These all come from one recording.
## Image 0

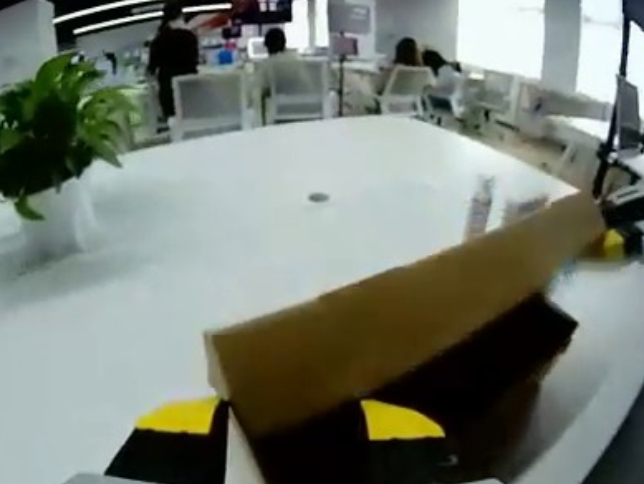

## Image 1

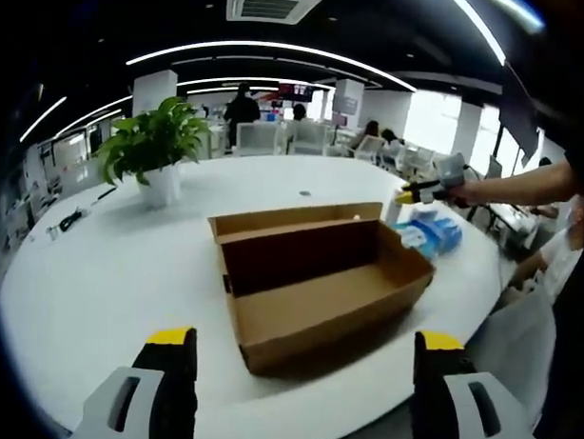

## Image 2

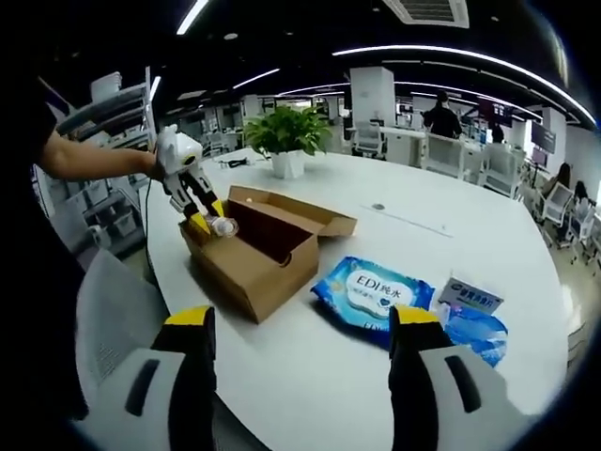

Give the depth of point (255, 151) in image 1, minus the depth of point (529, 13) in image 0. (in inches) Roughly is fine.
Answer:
-49 inches.
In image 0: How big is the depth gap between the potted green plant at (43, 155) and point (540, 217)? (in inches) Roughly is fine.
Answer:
7 inches.
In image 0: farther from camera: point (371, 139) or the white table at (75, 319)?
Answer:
Point (371, 139).
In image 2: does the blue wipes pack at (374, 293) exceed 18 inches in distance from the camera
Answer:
No.
